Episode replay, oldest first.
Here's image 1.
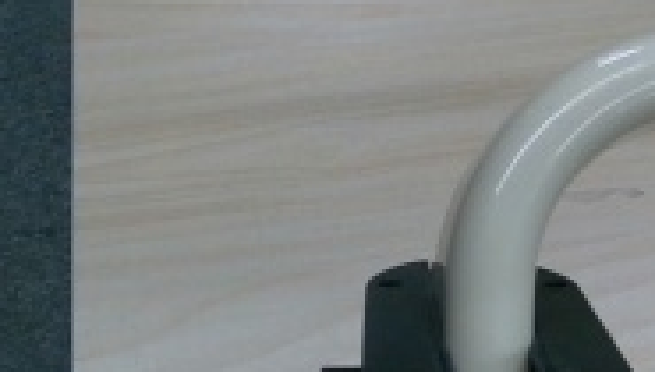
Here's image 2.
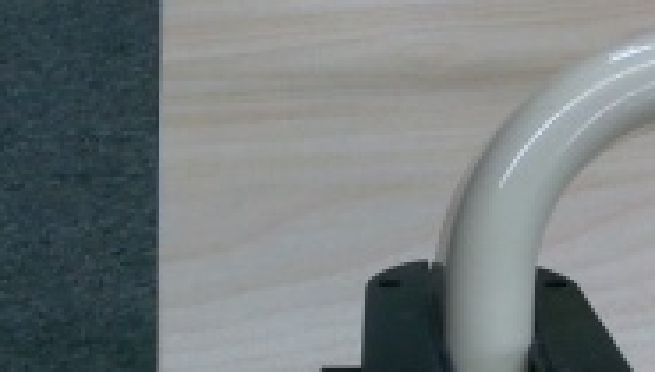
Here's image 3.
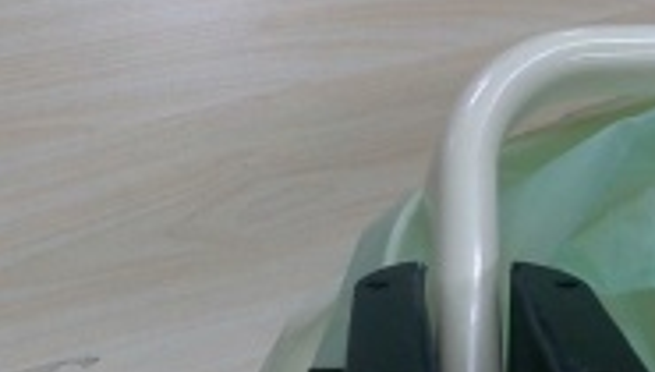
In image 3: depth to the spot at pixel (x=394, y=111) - 31 centimeters.
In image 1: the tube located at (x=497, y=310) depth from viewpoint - 8 centimeters.
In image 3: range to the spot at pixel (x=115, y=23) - 33 centimeters.
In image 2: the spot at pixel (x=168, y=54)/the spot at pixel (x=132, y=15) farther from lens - The spot at pixel (x=132, y=15).
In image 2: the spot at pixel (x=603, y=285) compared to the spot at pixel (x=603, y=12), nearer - The spot at pixel (x=603, y=285).
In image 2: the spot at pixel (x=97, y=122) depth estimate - 99 centimeters.
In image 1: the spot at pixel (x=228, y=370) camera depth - 25 centimeters.
